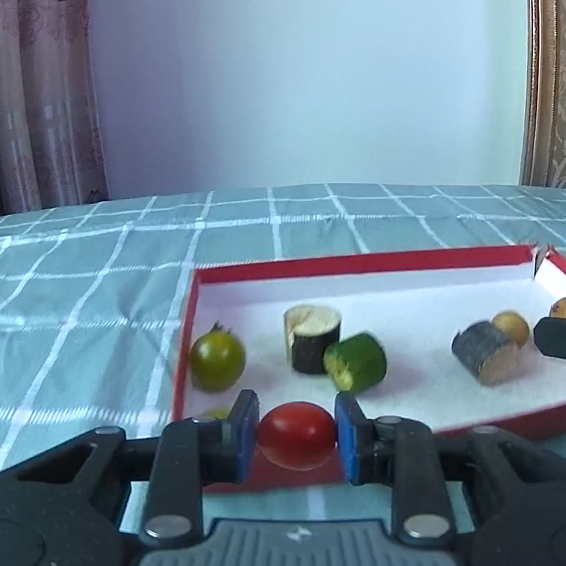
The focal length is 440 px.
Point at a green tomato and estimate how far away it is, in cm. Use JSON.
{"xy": [217, 360], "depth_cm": 25.2}
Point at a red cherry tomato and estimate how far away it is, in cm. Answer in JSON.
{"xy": [296, 433], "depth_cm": 13.2}
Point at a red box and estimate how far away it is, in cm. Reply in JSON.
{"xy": [357, 264], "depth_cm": 35.9}
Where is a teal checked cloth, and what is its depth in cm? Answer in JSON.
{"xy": [44, 285], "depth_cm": 39.0}
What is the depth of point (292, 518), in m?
0.19
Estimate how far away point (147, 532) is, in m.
0.06
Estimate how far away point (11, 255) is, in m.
0.46
